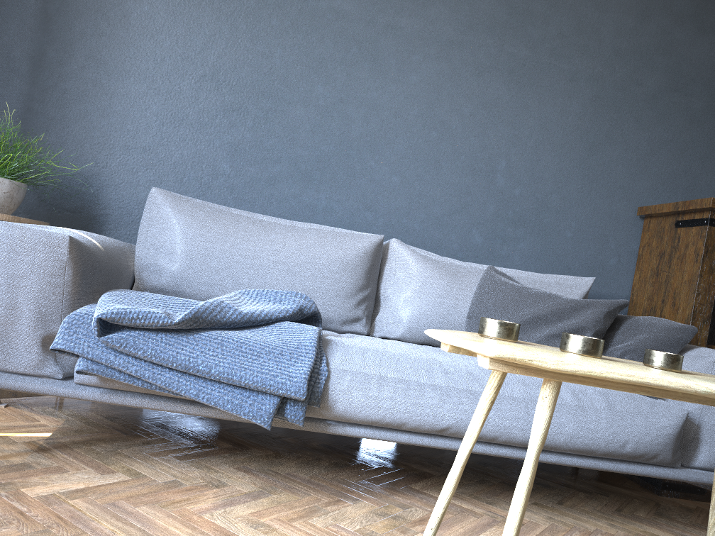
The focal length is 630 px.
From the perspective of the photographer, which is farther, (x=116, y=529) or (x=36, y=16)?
(x=36, y=16)

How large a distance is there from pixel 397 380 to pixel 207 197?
1.21 meters

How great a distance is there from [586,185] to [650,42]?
0.72 m

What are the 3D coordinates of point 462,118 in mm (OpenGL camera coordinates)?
(451, 642, -2700)

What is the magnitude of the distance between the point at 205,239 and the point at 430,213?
3.30 feet

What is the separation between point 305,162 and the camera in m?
2.57

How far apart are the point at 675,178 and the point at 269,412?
2307 millimetres

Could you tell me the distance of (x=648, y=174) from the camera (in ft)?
9.44

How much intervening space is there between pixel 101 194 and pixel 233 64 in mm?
725

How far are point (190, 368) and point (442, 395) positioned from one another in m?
0.67

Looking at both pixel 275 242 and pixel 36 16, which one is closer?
pixel 275 242

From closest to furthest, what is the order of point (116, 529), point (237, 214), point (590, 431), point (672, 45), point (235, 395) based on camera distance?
point (116, 529)
point (235, 395)
point (590, 431)
point (237, 214)
point (672, 45)

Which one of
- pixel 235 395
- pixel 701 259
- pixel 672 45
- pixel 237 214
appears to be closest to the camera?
pixel 235 395

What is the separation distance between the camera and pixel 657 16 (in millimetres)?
2876

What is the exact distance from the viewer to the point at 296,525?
150 centimetres

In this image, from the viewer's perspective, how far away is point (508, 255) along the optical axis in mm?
2748

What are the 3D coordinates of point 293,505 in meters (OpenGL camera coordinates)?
(-0.17, -0.62, -1.62)

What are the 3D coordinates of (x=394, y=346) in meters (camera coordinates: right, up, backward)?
(0.12, -0.25, -2.00)

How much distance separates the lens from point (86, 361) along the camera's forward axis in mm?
1476

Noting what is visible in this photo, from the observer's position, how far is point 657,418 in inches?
73.0

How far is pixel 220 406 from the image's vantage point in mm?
1496

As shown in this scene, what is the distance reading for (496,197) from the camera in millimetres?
2735

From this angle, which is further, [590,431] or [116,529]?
[590,431]
